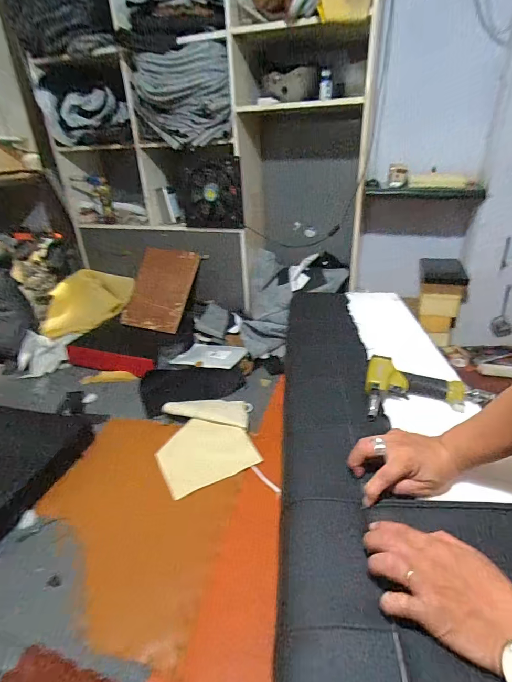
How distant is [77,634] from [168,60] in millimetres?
1854

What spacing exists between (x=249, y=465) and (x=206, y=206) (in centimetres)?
121.3

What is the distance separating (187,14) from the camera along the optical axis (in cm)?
139.9

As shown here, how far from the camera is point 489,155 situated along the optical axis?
1.37 m

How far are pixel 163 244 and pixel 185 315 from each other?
0.42 m

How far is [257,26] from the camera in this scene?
136.8 cm

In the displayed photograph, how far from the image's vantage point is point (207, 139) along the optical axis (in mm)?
1493

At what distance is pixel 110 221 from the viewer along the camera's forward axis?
6.346ft

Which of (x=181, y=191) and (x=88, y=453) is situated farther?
(x=181, y=191)

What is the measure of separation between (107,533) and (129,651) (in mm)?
271

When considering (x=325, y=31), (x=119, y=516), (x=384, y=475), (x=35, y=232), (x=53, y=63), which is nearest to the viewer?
(x=384, y=475)

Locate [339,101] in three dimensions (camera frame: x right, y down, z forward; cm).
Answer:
(31.4, -89.8, 133.8)

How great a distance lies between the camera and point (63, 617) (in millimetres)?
755

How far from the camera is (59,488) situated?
1058mm

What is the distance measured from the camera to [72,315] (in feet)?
6.29

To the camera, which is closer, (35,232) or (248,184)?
(248,184)

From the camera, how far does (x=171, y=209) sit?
5.846ft

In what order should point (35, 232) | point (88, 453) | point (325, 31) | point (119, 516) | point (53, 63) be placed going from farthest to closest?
point (35, 232) > point (53, 63) > point (325, 31) > point (88, 453) > point (119, 516)

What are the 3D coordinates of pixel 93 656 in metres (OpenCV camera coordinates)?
(-0.312, 0.606, 0.700)

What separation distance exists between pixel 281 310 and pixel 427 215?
814 mm

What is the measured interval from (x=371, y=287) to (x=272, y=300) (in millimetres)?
730

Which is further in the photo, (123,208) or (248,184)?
(123,208)

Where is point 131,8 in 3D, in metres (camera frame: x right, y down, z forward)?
(-0.500, -1.338, 1.452)
